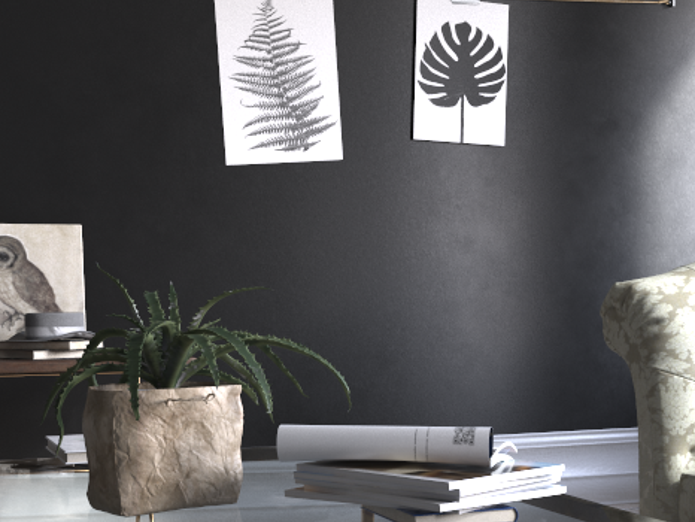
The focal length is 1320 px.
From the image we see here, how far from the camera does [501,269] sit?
5463 mm

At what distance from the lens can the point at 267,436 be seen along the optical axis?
511cm

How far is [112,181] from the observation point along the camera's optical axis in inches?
195

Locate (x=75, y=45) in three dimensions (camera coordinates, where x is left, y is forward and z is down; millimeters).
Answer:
(969, 4930, -762)

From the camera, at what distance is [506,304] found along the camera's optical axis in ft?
17.9

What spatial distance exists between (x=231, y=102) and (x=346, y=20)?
572 millimetres

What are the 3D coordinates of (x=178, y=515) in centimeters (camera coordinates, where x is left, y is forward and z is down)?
(26, 201, 39)

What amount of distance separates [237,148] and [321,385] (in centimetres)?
96

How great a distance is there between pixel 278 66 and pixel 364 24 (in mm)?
396

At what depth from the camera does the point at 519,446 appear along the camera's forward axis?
5446 millimetres

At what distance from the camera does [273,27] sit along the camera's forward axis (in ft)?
17.0

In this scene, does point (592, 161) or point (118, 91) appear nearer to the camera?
point (118, 91)

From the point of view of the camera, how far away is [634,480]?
5.60 m

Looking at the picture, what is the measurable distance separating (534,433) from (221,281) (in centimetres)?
147

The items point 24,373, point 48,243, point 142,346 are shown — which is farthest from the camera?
point 48,243

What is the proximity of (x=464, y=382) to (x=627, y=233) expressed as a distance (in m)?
0.99

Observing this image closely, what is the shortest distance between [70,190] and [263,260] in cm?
75

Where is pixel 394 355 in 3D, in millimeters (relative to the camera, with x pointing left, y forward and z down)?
(-188, 5295, 379)

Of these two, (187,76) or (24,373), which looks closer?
(24,373)

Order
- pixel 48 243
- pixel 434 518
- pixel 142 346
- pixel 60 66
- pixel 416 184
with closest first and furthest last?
pixel 434 518 < pixel 142 346 < pixel 48 243 < pixel 60 66 < pixel 416 184

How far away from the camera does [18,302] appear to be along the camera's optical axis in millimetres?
4531

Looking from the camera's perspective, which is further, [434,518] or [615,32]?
[615,32]

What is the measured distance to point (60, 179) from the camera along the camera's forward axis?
4.90 m
